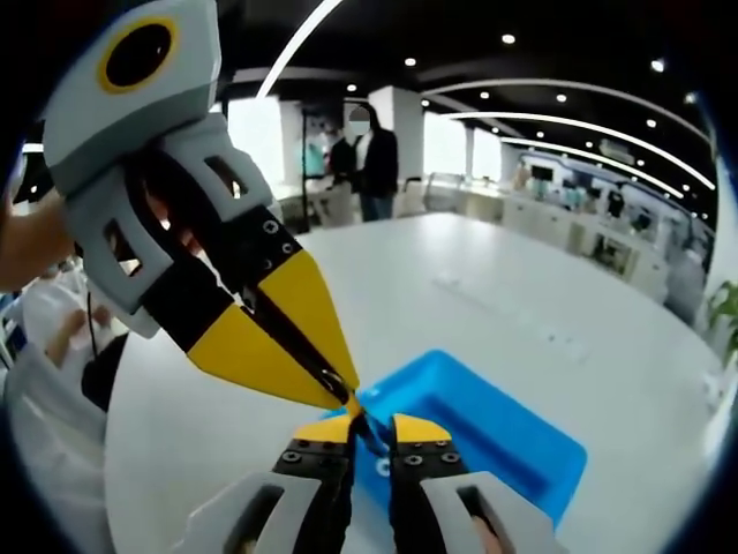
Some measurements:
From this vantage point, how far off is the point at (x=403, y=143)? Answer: About 3171mm
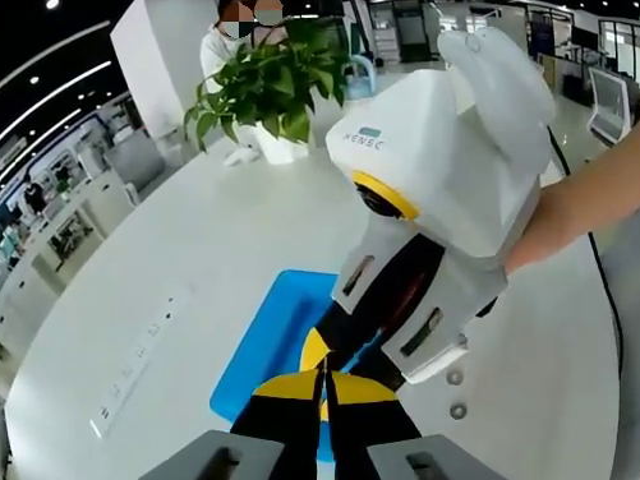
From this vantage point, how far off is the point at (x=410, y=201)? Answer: About 79mm
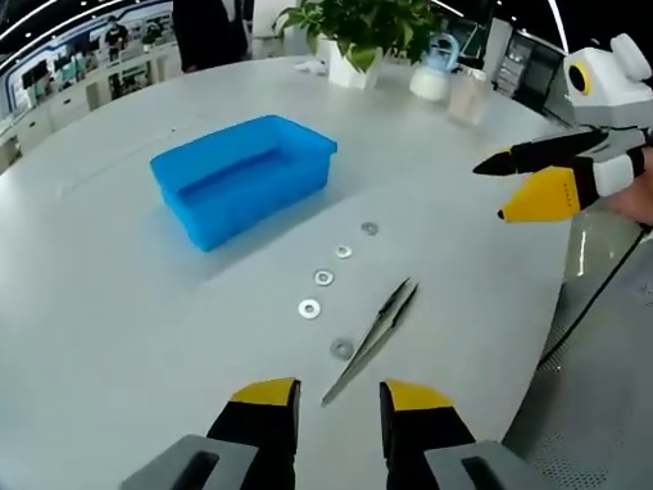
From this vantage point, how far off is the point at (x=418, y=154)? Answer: About 383mm
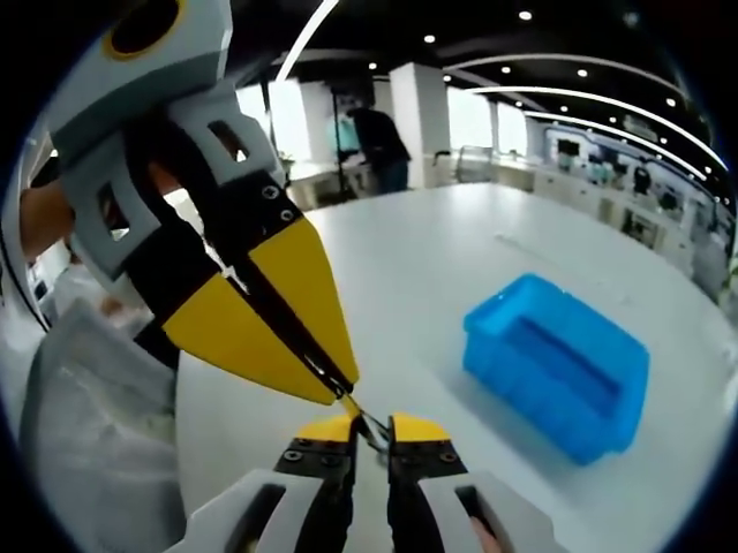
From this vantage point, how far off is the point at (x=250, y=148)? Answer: About 65mm
